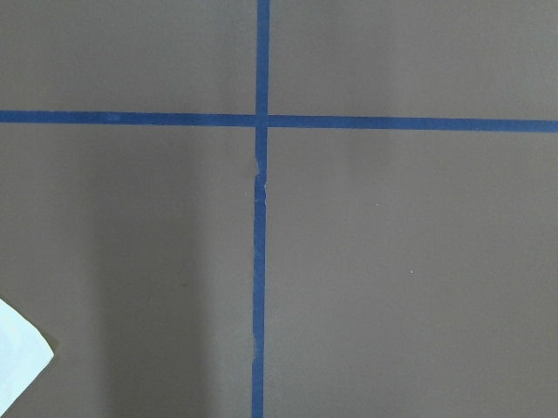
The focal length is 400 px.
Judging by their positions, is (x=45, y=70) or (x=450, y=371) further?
(x=450, y=371)

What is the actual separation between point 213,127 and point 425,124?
0.177 m

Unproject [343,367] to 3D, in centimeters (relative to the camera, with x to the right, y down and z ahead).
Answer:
(5.4, 13.7, 34.7)

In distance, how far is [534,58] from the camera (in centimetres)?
33.7

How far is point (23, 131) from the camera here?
0.326 meters

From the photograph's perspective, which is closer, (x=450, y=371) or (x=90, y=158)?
(x=90, y=158)

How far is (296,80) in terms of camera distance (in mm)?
331

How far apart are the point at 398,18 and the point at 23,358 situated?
0.421 metres

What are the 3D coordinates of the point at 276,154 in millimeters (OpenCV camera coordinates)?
(-3, -44, 334)

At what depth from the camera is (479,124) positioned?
1.111 ft

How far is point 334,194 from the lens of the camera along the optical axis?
1.108 ft

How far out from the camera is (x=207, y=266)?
33.8 centimetres

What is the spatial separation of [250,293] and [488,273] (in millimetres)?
205

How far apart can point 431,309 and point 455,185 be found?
0.109 meters

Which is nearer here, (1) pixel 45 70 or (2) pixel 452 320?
(1) pixel 45 70

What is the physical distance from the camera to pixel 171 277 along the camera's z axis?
1.106 ft

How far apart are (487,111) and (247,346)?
0.284 meters

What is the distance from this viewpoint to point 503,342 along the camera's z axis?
0.351 metres

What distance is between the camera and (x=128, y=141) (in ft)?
1.081

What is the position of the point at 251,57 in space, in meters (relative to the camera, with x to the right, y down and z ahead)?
(-0.023, -0.122, 0.329)
